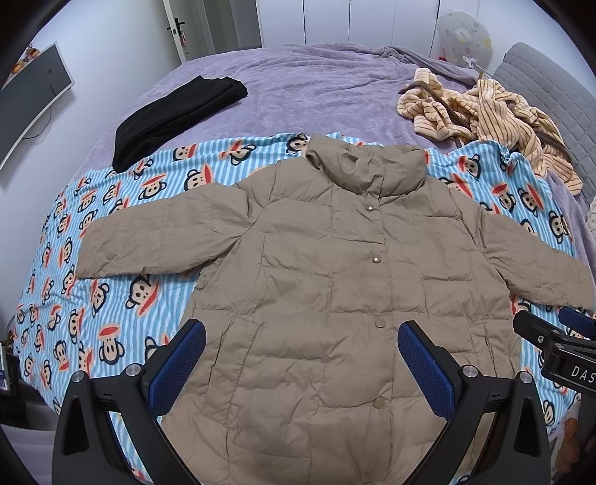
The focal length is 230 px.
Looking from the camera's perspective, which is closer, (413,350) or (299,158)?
(413,350)

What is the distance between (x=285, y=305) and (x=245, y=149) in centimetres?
35.1

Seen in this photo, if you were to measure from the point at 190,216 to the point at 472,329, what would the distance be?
0.488m

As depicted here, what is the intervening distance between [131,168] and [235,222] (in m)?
0.428

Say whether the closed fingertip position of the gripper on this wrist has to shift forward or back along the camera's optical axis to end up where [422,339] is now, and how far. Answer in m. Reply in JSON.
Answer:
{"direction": "back", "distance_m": 0.040}

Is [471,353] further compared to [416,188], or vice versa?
[416,188]

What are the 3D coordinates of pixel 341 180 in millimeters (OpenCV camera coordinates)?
(72, -129, 380)

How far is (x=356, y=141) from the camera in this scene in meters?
0.469

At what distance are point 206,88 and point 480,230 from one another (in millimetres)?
835

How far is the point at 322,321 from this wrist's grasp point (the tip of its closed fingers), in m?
0.151

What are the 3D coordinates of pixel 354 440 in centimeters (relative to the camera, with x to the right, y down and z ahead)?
(6.2, 21.3, 19.5)

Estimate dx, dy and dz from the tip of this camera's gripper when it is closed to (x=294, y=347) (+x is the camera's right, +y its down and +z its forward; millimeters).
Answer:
(-6, 74, 125)

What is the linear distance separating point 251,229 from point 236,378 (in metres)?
0.213

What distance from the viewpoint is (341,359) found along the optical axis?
0.796 feet

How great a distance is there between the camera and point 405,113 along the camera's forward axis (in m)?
0.517

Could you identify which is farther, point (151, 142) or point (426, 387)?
point (151, 142)

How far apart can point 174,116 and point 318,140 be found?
437 mm

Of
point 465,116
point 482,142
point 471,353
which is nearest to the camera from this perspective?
point 471,353

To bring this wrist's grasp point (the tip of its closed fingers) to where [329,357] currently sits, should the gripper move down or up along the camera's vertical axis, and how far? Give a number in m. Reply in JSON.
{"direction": "down", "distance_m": 0.084}

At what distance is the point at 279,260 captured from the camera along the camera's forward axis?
32.0 cm

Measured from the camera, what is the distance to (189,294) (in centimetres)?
32.3

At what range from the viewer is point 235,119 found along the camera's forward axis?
21.03 inches

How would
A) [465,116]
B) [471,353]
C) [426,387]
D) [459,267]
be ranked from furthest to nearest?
[465,116], [459,267], [471,353], [426,387]

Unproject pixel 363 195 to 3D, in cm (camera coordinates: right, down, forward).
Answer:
(11.3, -10.5, 38.9)

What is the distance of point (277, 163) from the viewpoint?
395 mm

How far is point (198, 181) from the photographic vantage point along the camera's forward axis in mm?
429

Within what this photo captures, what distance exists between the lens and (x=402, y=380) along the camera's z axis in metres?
0.230
